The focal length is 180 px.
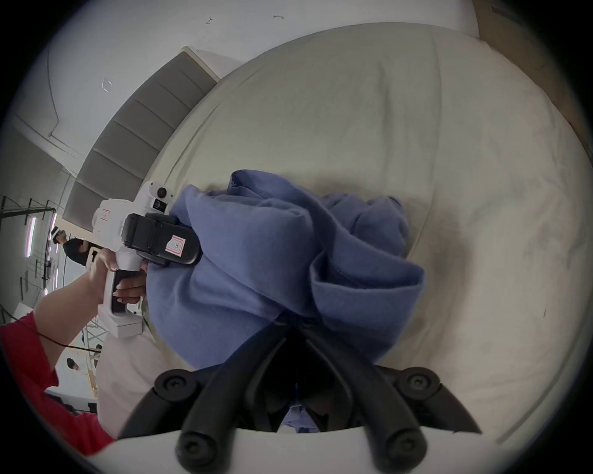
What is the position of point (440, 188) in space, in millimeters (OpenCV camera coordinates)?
(92, -31, 84)

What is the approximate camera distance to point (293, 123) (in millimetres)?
166

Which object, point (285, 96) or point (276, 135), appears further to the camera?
point (285, 96)

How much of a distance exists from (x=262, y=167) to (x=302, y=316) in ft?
0.447

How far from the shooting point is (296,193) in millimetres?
108

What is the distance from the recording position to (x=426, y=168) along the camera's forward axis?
92mm

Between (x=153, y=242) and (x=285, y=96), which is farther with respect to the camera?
(x=285, y=96)

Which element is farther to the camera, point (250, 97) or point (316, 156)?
point (250, 97)

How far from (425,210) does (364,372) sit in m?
0.092

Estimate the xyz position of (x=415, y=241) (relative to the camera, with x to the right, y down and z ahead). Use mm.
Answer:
(67, 2, 85)

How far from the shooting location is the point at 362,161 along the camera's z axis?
0.115 meters

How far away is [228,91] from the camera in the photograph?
0.402 m

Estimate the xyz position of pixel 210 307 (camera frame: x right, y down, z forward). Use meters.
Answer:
(-0.067, 0.054, 0.119)

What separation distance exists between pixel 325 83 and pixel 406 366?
0.297m

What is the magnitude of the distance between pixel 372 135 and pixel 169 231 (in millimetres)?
205

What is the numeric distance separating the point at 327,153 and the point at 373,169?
4.1 cm

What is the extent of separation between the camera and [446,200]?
0.081 m

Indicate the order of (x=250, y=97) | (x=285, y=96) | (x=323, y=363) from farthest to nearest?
(x=250, y=97) > (x=285, y=96) > (x=323, y=363)

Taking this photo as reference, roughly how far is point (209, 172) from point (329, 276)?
21.2 cm

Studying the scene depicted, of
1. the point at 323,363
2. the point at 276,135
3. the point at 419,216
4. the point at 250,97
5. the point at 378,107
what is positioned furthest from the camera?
the point at 250,97

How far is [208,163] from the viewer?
22.7 cm

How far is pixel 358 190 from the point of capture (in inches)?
4.33

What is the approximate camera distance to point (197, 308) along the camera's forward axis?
0.121 metres
